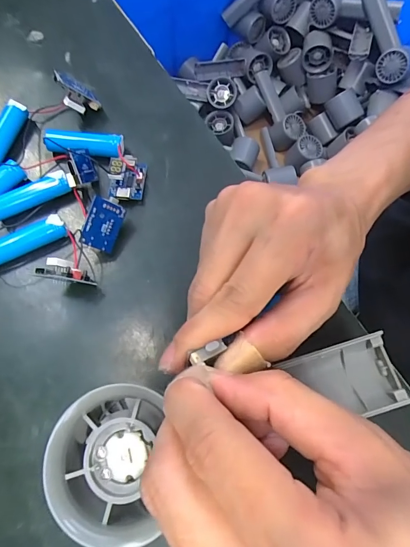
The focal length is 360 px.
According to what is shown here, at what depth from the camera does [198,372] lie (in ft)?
0.43

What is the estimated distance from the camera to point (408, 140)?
0.23 m

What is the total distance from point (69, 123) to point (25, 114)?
0.093 ft

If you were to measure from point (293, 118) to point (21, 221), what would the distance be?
0.62 m

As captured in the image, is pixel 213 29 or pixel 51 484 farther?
pixel 213 29

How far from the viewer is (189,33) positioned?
0.70 m

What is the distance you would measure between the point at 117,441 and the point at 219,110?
0.67 metres

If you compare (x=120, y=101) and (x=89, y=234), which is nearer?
(x=89, y=234)

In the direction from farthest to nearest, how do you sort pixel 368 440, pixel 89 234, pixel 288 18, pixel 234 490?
pixel 288 18, pixel 89 234, pixel 368 440, pixel 234 490

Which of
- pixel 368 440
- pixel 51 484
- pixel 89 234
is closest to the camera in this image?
pixel 368 440

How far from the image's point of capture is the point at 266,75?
0.71 m

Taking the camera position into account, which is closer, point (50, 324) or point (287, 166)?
point (50, 324)

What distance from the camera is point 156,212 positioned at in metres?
0.24

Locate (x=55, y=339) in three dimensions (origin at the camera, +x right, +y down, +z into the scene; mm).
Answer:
(-88, 38, 210)

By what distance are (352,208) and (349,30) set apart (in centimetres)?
65.6

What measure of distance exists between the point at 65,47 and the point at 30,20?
0.04 meters

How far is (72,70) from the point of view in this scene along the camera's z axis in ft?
0.87

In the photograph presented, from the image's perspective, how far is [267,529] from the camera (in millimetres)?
86

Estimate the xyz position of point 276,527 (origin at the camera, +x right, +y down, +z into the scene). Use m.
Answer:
(0.016, 0.059, 0.086)

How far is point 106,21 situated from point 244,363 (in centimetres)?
28.6

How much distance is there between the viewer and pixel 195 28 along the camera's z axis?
68.8 centimetres

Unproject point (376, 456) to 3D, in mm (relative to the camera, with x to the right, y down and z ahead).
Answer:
(52, 55, 112)

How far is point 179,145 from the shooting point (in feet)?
0.82
